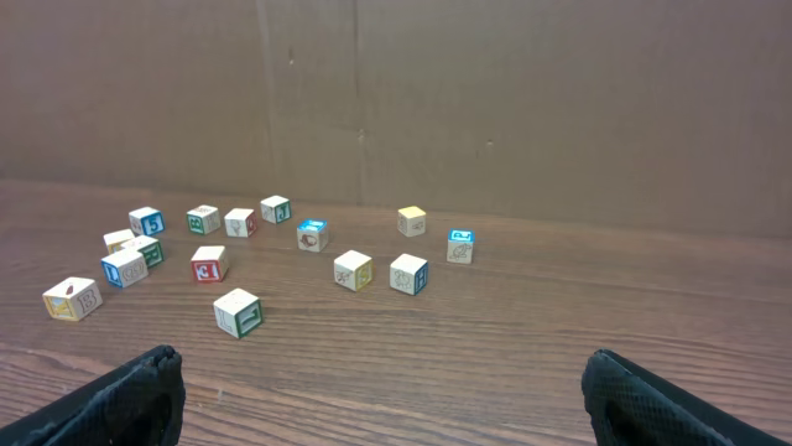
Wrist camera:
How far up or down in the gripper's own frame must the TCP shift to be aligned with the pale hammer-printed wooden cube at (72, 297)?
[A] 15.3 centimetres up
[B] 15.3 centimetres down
[B] 15.3 centimetres down
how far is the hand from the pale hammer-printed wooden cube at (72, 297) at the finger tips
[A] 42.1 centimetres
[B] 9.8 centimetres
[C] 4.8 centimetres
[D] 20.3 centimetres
[A] 42.1 centimetres
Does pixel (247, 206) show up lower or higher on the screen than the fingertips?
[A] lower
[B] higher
[B] higher
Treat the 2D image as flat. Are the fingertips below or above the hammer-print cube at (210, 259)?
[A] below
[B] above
[A] below
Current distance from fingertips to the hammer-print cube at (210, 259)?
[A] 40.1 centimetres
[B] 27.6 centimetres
[A] 40.1 centimetres
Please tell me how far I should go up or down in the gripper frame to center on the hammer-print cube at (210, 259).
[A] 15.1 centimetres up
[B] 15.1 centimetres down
[B] 15.1 centimetres down
